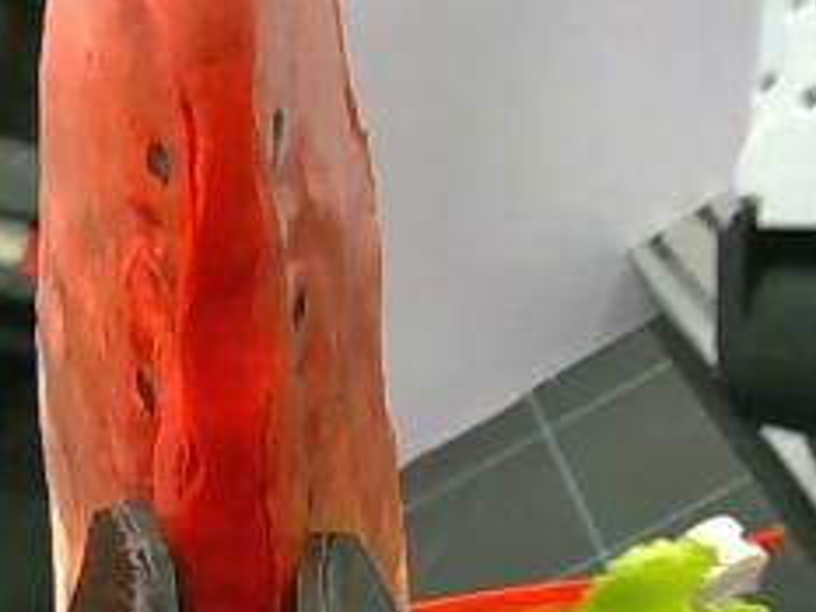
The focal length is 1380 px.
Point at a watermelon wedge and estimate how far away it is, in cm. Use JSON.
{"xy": [215, 389], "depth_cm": 11.8}
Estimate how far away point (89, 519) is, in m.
0.140
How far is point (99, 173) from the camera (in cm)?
12.5
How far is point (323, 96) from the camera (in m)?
0.127
